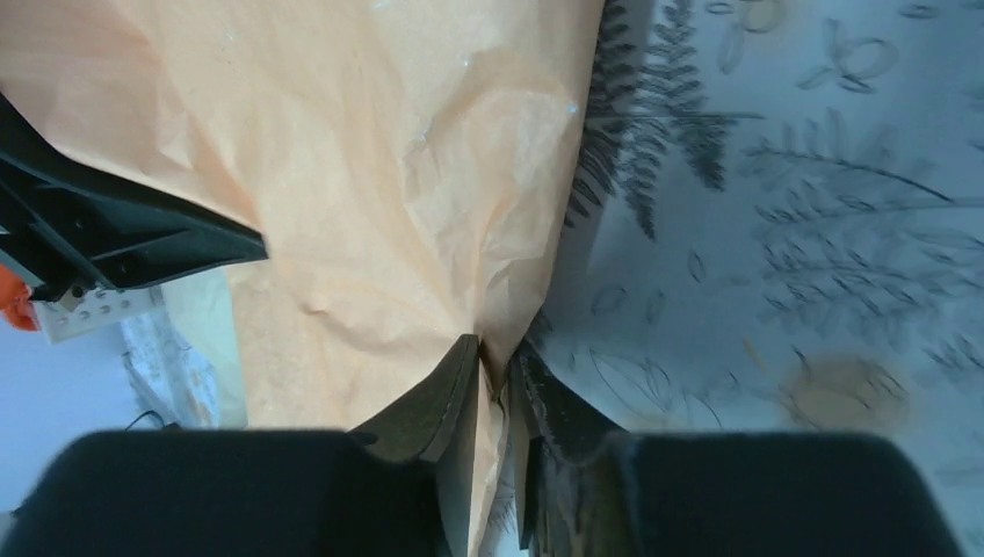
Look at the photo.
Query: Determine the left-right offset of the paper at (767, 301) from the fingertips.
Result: Right 59 mm.
